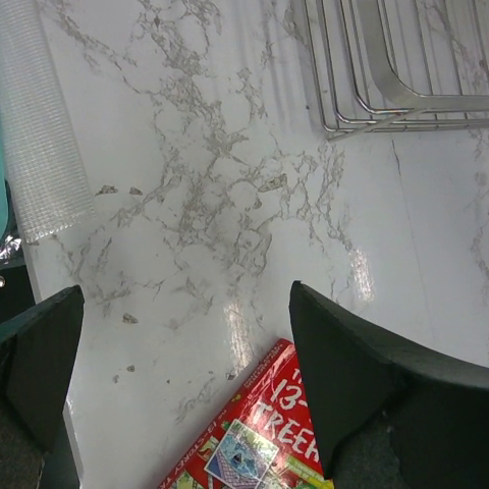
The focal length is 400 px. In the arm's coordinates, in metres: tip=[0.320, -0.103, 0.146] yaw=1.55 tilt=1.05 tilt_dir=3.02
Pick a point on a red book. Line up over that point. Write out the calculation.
Red book: at (259, 445)
Going straight down, the gripper lands at: (153, 302)
Offset right in the image ≈ 0.071 m
Offset up in the image ≈ -0.096 m
Image right, in the arm's axes = (cos(yaw), sin(yaw)) = (cos(1.55), sin(1.55)) = (0.021, 1.000)
Image up, in the arm's axes = (-sin(yaw), cos(yaw)) = (-1.000, 0.021)
Move = offset right * image right + offset up * image up = 0.071 * (0.021, 1.000) + (-0.096) * (-1.000, 0.021) = (0.097, 0.069) m
New position = tip + move = (0.320, -0.103) + (0.097, 0.069) = (0.417, -0.034) m
Length of the move = sqrt(0.097^2 + 0.069^2) = 0.119 m
Lined up to begin with (within 0.02 m)? 0.119 >= 0.02, so no
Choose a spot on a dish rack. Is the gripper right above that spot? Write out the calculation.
Dish rack: at (422, 45)
Going straight down, the gripper lands at: (153, 302)
Offset right in the image ≈ 0.234 m
Offset up in the image ≈ 0.225 m
Image right, in the arm's axes = (cos(yaw), sin(yaw)) = (cos(1.55), sin(1.55)) = (0.021, 1.000)
Image up, in the arm's axes = (-sin(yaw), cos(yaw)) = (-1.000, 0.021)
Move = offset right * image right + offset up * image up = 0.234 * (0.021, 1.000) + 0.225 * (-1.000, 0.021) = (-0.220, 0.239) m
New position = tip + move = (0.320, -0.103) + (-0.220, 0.239) = (0.100, 0.136) m
Length of the move = sqrt((-0.220)^2 + 0.239^2) = 0.325 m
Lined up (within 0.02 m)? 0.325 >= 0.02, so no
